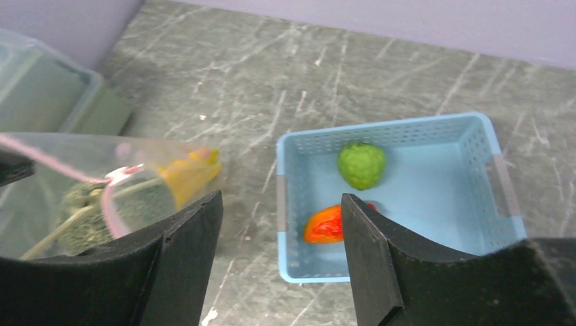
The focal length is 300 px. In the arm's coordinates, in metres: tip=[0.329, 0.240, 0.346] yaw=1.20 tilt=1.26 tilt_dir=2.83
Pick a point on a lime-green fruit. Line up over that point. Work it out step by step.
Lime-green fruit: pixel (361, 166)
Where the gripper would land: (335, 254)
Gap right in the picture: about 0.048 m
Gap up in the picture: about 0.113 m
Picture right, in the arm's axes = (cos(yaw), sin(yaw)) = (cos(1.20), sin(1.20)) = (0.362, 0.932)
Picture up, in the arm's axes = (-sin(yaw), cos(yaw)) = (-0.932, 0.362)
Move = gap right * picture right + gap up * picture up = 0.048 * (0.362, 0.932) + 0.113 * (-0.932, 0.362) = (-0.088, 0.086) m
Goal = tip + move = (0.329, 0.240) + (-0.088, 0.086) = (0.241, 0.326) m
Length of the move = sqrt((-0.088)^2 + 0.086^2) = 0.123 m
Lined up to begin with (within 0.02 m)? 0.123 >= 0.02, so no
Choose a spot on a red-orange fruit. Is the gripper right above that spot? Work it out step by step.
Red-orange fruit: pixel (325, 224)
Where the gripper would land: (335, 254)
Gap right in the picture: about -0.010 m
Gap up in the picture: about 0.038 m
Picture right, in the arm's axes = (cos(yaw), sin(yaw)) = (cos(1.20), sin(1.20)) = (0.362, 0.932)
Picture up, in the arm's axes = (-sin(yaw), cos(yaw)) = (-0.932, 0.362)
Move = gap right * picture right + gap up * picture up = -0.010 * (0.362, 0.932) + 0.038 * (-0.932, 0.362) = (-0.039, 0.004) m
Goal = tip + move = (0.329, 0.240) + (-0.039, 0.004) = (0.290, 0.244) m
Length of the move = sqrt((-0.039)^2 + 0.004^2) = 0.039 m
Lined up (within 0.02 m)? 0.039 >= 0.02, so no
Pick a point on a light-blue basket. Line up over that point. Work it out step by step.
Light-blue basket: pixel (441, 197)
Where the gripper would land: (335, 254)
Gap right in the picture: about 0.166 m
Gap up in the picture: about 0.080 m
Picture right, in the arm's axes = (cos(yaw), sin(yaw)) = (cos(1.20), sin(1.20)) = (0.362, 0.932)
Picture up, in the arm's axes = (-sin(yaw), cos(yaw)) = (-0.932, 0.362)
Move = gap right * picture right + gap up * picture up = 0.166 * (0.362, 0.932) + 0.080 * (-0.932, 0.362) = (-0.014, 0.184) m
Goal = tip + move = (0.329, 0.240) + (-0.014, 0.184) = (0.315, 0.424) m
Length of the move = sqrt((-0.014)^2 + 0.184^2) = 0.185 m
Lined up to begin with (within 0.02 m)? 0.185 >= 0.02, so no
